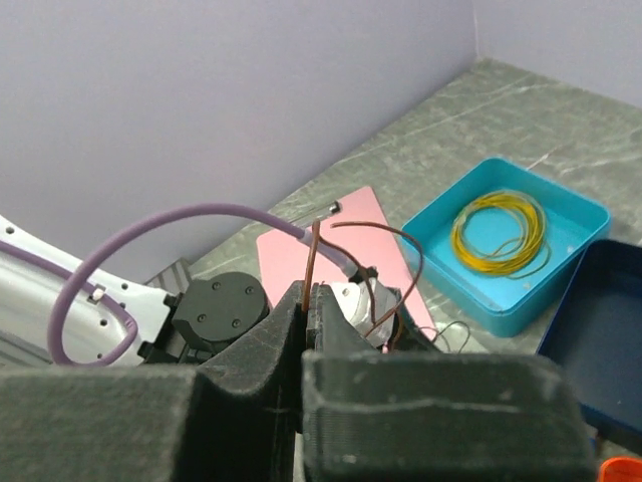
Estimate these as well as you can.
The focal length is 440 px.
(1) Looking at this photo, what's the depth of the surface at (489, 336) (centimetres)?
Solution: 50 cm
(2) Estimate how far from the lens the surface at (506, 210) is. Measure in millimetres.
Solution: 593 mm
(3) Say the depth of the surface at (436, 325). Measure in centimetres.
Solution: 53 cm
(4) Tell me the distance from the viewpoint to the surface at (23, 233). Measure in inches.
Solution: 14 in
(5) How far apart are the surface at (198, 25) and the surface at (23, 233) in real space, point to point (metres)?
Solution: 0.40 m
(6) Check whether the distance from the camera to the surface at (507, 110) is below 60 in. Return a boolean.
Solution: true
